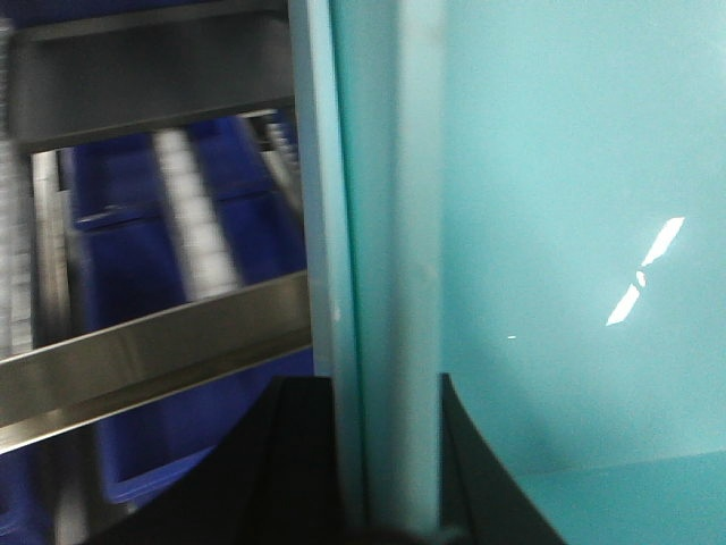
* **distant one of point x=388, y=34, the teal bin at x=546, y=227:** teal bin at x=546, y=227
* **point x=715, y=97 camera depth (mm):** 195
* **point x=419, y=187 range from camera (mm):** 69
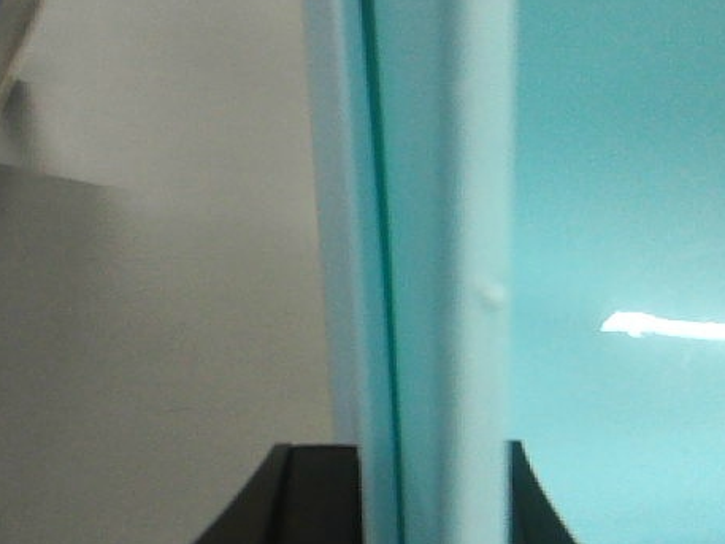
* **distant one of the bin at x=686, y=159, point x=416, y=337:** bin at x=686, y=159
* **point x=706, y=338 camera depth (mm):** 195
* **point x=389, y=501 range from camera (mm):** 89
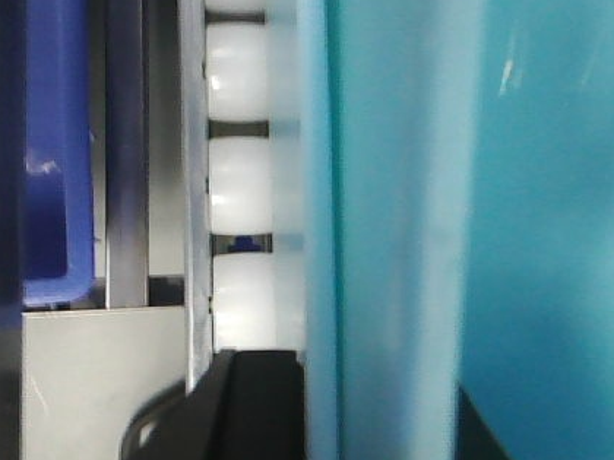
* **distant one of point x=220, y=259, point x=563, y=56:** point x=220, y=259
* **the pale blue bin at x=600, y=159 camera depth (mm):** 199
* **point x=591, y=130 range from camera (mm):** 198
